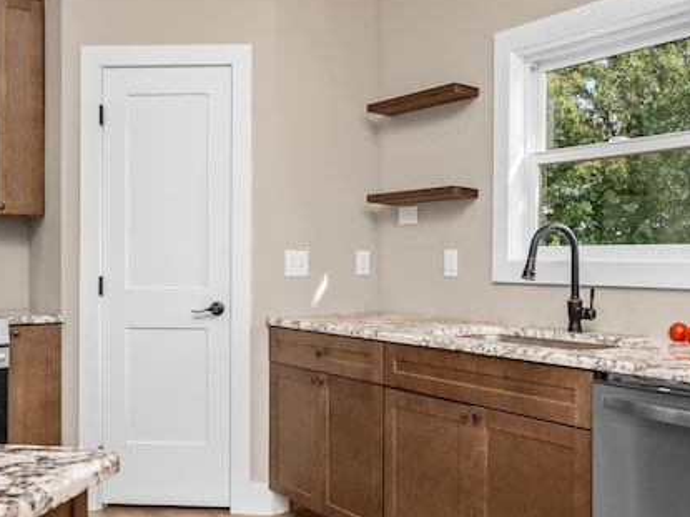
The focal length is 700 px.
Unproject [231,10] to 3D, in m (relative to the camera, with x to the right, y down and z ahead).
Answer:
(-0.52, -1.16, 3.38)

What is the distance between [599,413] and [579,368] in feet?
0.43

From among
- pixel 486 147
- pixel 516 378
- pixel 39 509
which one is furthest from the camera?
pixel 486 147

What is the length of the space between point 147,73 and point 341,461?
200cm

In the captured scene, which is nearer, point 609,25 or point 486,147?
point 609,25

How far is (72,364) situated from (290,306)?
1059mm

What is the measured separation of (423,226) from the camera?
11.1 ft

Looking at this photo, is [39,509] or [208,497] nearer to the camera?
[39,509]

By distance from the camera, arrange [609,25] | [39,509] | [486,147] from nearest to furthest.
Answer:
[39,509]
[609,25]
[486,147]

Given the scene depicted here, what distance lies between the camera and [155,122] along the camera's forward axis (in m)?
3.42

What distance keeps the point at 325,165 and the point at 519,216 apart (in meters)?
1.04

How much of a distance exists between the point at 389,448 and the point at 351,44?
2.07 metres

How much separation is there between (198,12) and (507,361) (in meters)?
2.29

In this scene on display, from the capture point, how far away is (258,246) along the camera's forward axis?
3.32 meters

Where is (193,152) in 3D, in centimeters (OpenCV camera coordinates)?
(-70, -50, 340)

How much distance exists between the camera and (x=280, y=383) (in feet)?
10.6

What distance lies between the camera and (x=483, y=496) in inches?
86.1

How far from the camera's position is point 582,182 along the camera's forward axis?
278 centimetres

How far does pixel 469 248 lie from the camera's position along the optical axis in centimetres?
313

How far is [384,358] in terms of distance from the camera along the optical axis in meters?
2.61

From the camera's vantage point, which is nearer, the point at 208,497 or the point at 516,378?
the point at 516,378

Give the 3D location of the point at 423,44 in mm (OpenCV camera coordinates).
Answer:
(384, -1047, 3418)

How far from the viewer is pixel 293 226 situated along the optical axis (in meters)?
3.39
